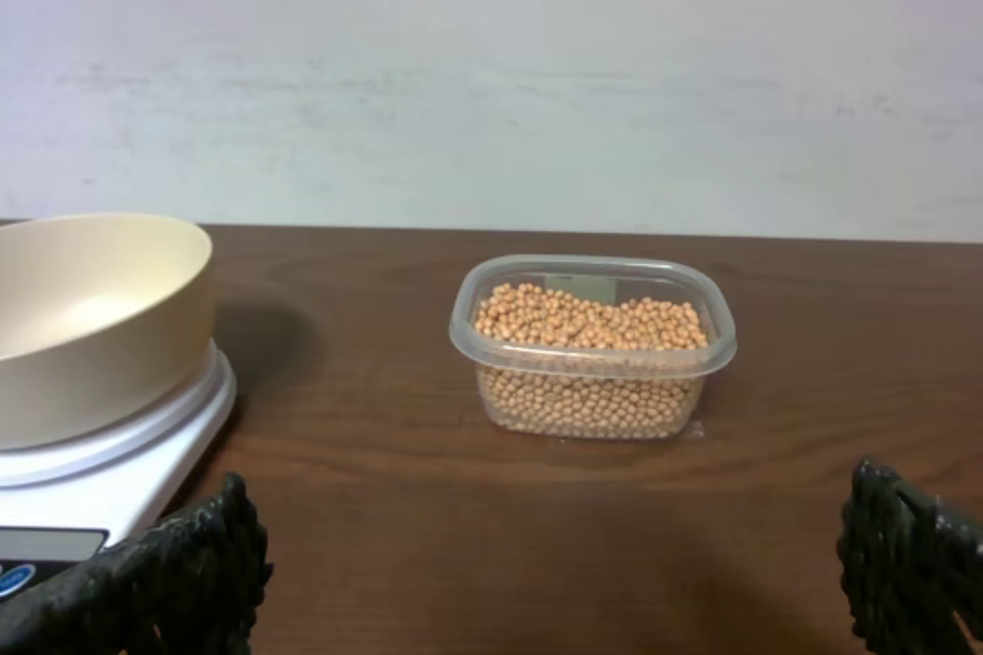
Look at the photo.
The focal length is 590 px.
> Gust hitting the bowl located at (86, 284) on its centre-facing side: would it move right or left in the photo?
Left
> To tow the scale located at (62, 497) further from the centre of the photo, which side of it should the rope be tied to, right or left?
Left
